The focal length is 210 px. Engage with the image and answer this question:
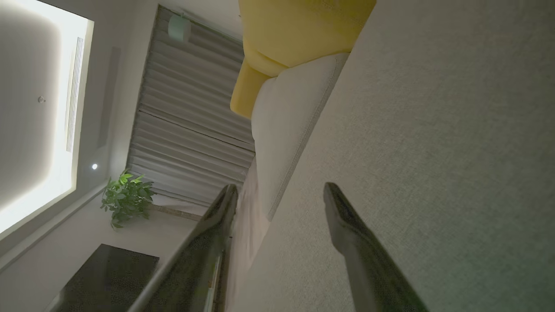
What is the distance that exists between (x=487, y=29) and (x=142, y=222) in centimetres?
384.8

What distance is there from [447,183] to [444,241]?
0.122 feet

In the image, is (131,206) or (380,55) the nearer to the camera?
(380,55)

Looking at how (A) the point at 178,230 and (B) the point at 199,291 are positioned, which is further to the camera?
(A) the point at 178,230

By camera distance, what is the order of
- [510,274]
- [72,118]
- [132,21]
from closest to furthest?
1. [510,274]
2. [72,118]
3. [132,21]

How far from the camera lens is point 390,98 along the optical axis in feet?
0.708

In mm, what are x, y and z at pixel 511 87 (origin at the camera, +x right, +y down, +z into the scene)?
(139, -51, 119)

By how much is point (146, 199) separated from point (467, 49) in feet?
12.231

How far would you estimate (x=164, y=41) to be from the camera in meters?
3.044

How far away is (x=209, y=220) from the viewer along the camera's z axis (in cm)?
8.2

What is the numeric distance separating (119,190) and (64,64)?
5.281ft

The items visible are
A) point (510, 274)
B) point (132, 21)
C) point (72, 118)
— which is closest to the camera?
point (510, 274)

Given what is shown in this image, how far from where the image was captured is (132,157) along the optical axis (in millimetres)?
3609

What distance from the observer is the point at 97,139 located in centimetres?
308.9

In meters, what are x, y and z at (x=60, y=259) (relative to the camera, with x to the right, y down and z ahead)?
(-2.387, 0.953, 2.229)

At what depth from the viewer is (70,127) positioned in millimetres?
2482

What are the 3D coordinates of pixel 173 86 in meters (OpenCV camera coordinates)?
(-1.618, -1.341, 3.271)

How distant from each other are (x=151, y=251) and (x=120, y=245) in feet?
1.255

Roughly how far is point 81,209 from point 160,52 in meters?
2.523

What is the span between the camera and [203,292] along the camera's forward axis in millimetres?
68

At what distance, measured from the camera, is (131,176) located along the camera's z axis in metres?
3.168

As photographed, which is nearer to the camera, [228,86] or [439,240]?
[439,240]

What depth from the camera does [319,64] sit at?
0.630 metres
